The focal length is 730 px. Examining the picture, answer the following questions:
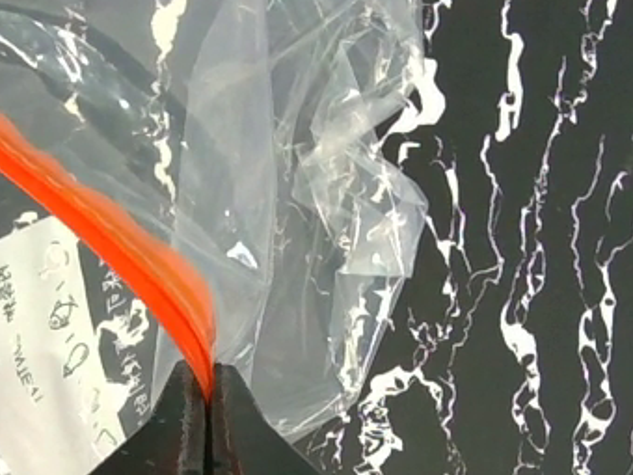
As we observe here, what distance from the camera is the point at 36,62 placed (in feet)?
0.896

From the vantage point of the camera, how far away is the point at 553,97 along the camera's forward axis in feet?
1.298

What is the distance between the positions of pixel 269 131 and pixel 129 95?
0.063 meters

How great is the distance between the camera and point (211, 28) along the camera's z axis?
305mm

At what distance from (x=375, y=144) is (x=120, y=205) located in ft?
0.403

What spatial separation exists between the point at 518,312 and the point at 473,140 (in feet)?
0.307

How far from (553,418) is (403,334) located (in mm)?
115

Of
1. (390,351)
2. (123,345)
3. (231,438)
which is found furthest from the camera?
(390,351)

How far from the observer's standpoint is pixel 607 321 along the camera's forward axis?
0.427 meters

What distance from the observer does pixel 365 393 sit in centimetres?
35.5

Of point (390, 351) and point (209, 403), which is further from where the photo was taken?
point (390, 351)

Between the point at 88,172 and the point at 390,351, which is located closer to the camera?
the point at 88,172

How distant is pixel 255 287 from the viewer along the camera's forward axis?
1.062 ft

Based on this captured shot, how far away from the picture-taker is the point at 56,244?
0.280m

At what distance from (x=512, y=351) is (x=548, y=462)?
72mm

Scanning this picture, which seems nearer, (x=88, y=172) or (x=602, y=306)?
(x=88, y=172)

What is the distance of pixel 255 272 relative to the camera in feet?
1.061

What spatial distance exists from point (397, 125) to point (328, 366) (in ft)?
0.383

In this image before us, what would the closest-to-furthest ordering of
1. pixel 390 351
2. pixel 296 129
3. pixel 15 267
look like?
pixel 15 267
pixel 296 129
pixel 390 351

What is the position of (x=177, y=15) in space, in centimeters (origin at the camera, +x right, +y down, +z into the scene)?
(-5.7, -9.0, 29.8)

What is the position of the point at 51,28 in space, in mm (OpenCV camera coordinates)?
(-102, -81, 275)

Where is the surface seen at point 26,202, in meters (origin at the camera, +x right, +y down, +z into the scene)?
(-0.113, -0.014, 0.274)

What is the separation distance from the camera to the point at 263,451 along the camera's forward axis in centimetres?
9.7
